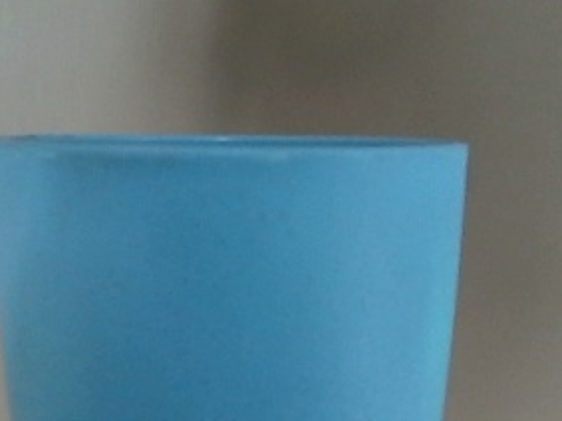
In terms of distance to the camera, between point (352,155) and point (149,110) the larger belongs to point (149,110).
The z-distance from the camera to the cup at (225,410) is 11.6 centimetres.
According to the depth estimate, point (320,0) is 34.3 centimetres from the camera.
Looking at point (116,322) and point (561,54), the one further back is point (561,54).
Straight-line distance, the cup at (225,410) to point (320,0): 26.0 centimetres.
